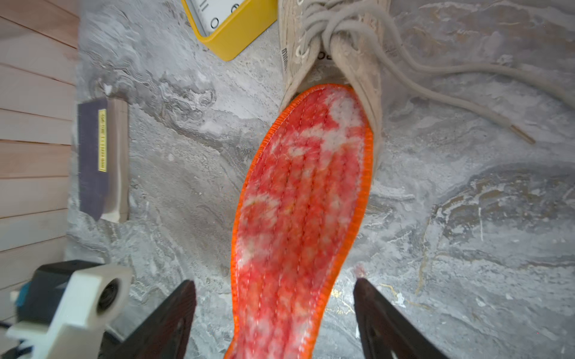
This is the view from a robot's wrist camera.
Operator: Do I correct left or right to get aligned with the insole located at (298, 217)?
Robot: Right
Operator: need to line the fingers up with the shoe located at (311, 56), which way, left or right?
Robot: Right
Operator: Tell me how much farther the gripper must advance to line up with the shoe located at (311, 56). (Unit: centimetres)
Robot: 8.7 cm
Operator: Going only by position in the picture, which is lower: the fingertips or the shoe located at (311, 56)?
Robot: The fingertips
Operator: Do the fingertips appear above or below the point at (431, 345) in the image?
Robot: Above
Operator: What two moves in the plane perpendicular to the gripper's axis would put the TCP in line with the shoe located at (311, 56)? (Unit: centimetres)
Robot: Right: 2.2 cm, up: 9.5 cm
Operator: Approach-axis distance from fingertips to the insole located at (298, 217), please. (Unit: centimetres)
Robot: 2.8 cm
